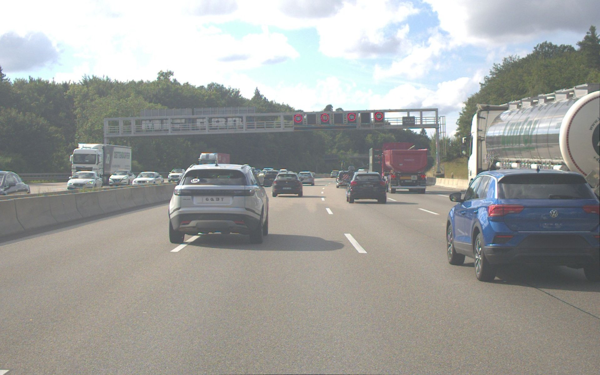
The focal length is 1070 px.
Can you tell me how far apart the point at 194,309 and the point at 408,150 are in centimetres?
6115

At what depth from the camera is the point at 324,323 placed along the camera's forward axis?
10735mm

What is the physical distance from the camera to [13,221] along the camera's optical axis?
24539 mm

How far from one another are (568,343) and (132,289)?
20.0 ft

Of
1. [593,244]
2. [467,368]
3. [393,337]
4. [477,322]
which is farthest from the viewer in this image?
[593,244]

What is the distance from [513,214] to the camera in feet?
42.0

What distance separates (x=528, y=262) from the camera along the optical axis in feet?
42.3

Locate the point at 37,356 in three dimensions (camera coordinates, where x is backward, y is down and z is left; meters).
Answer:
(-8.69, 1.39, 2.12)

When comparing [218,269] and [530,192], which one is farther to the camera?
[218,269]

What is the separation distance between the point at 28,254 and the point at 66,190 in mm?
16629

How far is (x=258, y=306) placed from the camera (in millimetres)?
11966

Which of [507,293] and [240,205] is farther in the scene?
[240,205]

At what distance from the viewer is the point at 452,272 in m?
16.1

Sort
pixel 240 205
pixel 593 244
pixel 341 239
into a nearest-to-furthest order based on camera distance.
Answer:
pixel 593 244 → pixel 240 205 → pixel 341 239

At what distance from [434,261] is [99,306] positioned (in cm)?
756

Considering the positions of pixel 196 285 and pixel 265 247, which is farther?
pixel 265 247

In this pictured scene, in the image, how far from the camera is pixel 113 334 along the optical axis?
9879 millimetres

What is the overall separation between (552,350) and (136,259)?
10218mm

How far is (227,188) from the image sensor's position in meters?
19.9

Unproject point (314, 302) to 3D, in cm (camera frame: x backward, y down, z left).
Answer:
(-1249, 137, -20)

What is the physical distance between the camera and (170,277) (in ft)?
49.4

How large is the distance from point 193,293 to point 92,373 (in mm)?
5111

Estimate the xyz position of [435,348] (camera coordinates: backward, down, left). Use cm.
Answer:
(-924, 142, -119)
